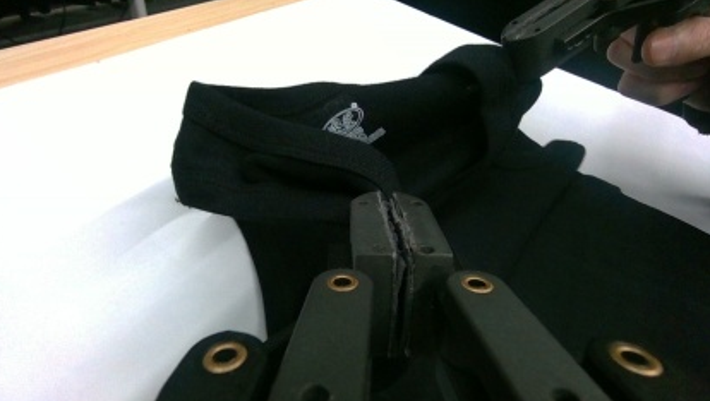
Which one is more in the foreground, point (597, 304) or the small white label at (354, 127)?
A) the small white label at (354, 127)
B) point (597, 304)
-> A
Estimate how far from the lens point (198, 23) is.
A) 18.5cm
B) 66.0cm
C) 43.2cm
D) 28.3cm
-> C
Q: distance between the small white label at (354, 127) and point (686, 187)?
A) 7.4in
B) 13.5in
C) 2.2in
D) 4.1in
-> B
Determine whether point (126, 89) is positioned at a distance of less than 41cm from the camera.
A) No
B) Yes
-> B
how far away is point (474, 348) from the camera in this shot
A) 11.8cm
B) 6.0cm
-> B
